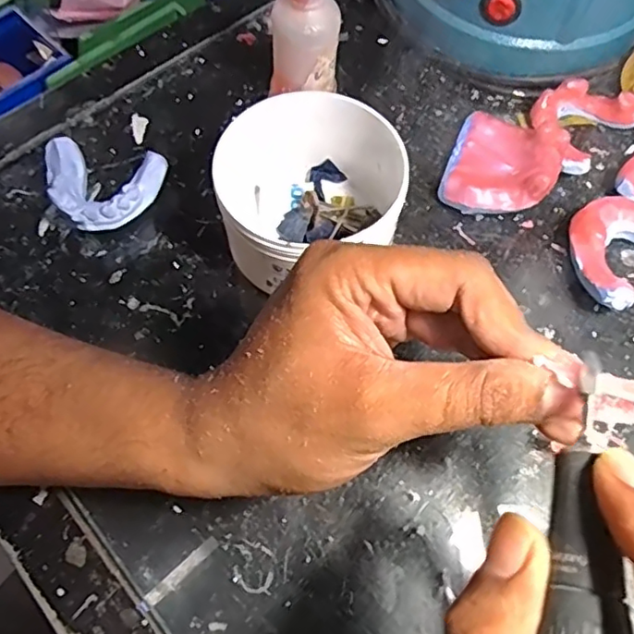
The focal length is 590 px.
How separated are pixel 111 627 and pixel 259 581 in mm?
65

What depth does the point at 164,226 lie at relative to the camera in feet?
1.106

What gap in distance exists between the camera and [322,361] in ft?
0.612

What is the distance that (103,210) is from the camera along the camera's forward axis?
31.3 centimetres

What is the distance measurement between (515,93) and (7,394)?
12.98 inches

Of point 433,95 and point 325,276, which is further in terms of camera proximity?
point 433,95

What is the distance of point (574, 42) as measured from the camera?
0.350 meters

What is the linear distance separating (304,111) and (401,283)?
16.1cm

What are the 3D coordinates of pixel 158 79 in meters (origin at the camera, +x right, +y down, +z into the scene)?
(-0.103, -0.155, 0.385)

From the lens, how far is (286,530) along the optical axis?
265 mm

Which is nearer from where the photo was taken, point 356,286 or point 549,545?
point 549,545

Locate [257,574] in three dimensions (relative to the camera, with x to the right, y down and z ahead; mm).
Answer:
(-26, 112, 257)

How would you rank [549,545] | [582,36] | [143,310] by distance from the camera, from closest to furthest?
[549,545], [143,310], [582,36]

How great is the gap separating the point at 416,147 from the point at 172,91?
160 mm

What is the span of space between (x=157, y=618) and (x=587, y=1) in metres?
0.384

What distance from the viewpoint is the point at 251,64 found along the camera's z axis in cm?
38.9

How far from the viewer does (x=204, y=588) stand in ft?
0.839

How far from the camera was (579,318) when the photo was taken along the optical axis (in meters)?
0.311

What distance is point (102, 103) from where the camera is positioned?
14.75 inches

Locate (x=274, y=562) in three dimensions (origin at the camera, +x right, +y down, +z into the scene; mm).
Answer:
(-19, 108, 260)

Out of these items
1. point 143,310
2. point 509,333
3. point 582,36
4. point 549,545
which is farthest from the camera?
point 582,36

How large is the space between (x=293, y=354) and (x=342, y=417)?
0.084ft

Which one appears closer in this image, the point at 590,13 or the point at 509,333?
the point at 509,333
